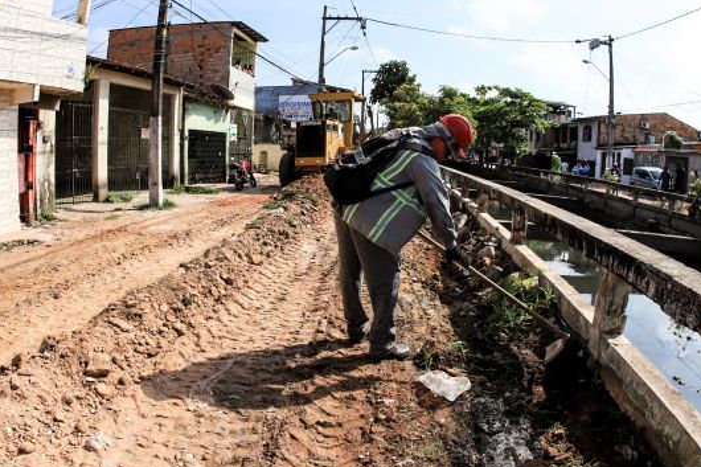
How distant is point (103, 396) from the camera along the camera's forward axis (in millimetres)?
3625

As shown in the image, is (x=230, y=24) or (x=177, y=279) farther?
(x=230, y=24)

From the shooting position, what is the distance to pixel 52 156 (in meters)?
12.9

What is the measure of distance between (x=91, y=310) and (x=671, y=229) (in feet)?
41.4

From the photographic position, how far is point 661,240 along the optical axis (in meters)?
11.1

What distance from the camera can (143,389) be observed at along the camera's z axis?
387 cm

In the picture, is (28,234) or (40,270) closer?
(40,270)

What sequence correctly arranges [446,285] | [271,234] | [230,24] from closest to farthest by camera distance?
[446,285]
[271,234]
[230,24]

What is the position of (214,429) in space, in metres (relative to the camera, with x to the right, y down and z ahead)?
(-0.77, 1.11, 3.48)

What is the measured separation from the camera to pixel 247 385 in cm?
400

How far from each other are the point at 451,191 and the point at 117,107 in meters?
11.3

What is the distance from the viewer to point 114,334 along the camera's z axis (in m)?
4.24

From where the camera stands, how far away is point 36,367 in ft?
11.5

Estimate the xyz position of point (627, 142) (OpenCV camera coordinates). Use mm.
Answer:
(19165, -6305, 42172)

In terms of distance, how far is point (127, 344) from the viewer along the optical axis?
422 cm

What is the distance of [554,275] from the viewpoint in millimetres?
4632

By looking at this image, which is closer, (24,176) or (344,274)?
(344,274)

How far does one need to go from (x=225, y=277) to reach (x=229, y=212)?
808cm

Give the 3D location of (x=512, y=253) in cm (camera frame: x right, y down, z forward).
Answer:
(157, 19, 594)

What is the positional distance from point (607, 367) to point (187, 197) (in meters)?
16.1

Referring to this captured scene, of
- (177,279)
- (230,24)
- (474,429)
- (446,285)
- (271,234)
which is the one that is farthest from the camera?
(230,24)

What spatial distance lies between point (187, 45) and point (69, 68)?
679 inches

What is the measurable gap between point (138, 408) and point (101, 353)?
19.2 inches
